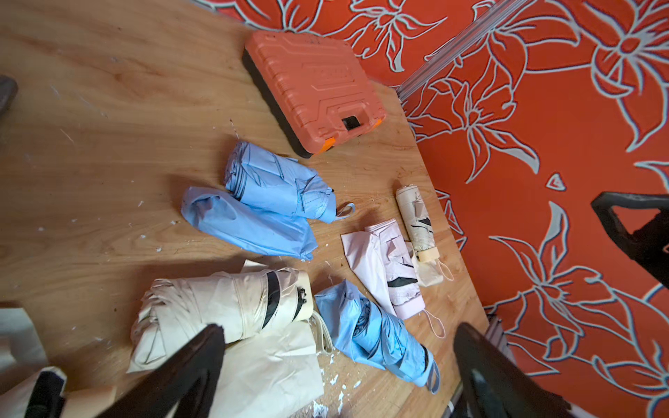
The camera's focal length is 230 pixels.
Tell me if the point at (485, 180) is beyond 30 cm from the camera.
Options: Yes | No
Yes
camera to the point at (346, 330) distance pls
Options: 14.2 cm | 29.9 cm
29.9 cm
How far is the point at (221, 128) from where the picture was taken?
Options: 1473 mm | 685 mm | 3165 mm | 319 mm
319 mm
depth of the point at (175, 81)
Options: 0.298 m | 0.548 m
0.298 m
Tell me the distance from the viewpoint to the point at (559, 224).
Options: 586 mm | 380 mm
586 mm
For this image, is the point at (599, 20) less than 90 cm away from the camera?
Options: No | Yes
Yes
